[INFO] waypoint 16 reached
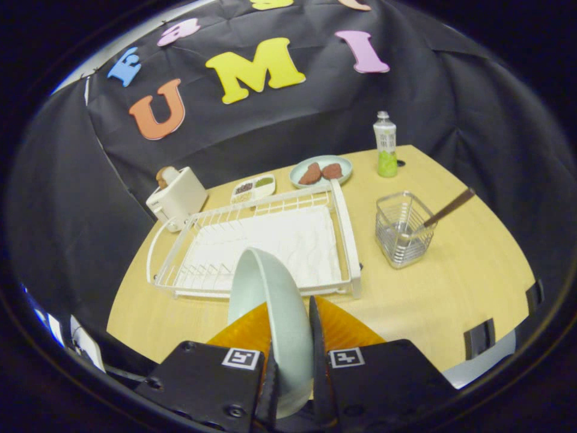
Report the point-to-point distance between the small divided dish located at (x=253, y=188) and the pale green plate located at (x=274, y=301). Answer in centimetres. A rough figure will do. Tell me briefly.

60 centimeters

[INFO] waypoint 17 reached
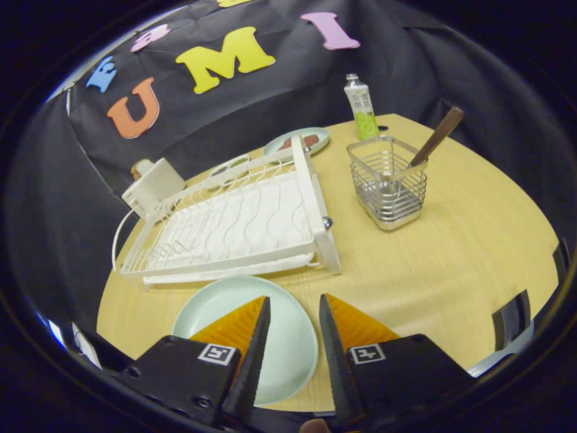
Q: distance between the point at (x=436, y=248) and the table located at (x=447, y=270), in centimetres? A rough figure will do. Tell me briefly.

roughly 4 centimeters

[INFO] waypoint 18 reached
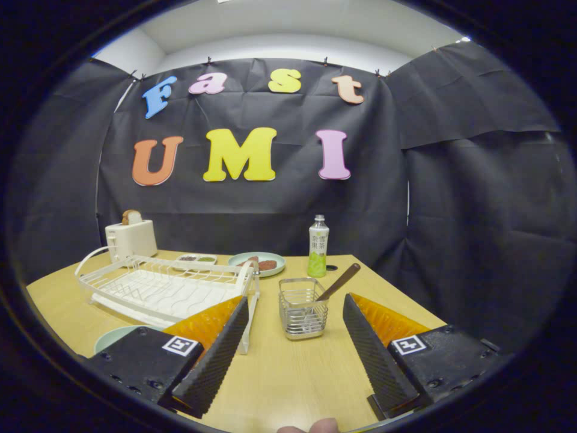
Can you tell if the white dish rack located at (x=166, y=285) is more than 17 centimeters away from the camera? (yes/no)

Yes.

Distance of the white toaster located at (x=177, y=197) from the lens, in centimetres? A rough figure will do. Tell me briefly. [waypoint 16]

It's roughly 54 centimeters from the lens.

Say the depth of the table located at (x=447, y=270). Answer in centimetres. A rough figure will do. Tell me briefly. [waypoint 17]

16 centimeters.

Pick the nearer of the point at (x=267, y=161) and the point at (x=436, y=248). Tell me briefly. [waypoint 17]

It's the point at (x=436, y=248).

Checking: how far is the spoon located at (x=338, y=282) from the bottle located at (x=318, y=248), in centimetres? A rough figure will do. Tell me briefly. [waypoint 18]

The distance is about 30 centimeters.

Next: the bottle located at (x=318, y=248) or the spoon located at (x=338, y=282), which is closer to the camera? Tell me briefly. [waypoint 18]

The spoon is closer to the camera.

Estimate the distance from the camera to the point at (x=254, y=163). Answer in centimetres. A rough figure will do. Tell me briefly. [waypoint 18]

The camera is 89 centimeters from the point at (x=254, y=163).

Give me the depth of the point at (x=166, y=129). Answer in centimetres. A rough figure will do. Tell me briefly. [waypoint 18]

That's 80 centimeters.

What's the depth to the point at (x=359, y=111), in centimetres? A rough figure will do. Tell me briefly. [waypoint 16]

The camera is 65 centimeters from the point at (x=359, y=111).

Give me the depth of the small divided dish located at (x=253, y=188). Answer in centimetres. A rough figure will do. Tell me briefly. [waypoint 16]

Around 67 centimeters.

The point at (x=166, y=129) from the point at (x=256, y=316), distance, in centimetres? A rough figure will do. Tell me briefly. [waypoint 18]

Close to 110 centimeters.

